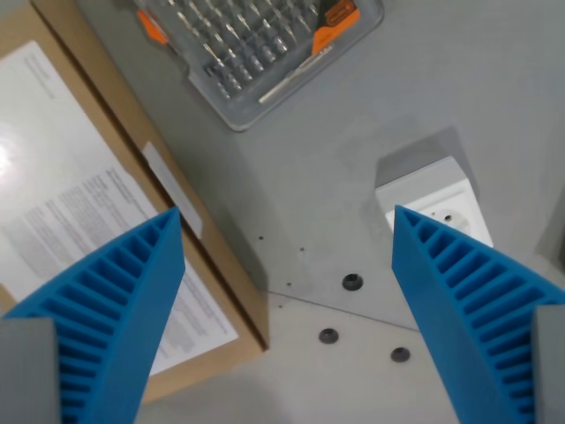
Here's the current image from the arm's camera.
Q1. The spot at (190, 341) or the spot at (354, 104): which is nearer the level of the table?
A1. The spot at (354, 104)

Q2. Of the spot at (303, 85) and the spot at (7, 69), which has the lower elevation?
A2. The spot at (303, 85)

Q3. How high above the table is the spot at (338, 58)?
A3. Roughly 0 mm

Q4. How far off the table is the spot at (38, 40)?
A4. Roughly 54 mm

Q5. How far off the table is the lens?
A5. Roughly 389 mm

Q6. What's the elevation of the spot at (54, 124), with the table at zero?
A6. Roughly 57 mm

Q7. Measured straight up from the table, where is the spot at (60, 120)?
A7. Roughly 56 mm

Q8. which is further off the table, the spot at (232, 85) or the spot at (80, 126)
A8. The spot at (80, 126)

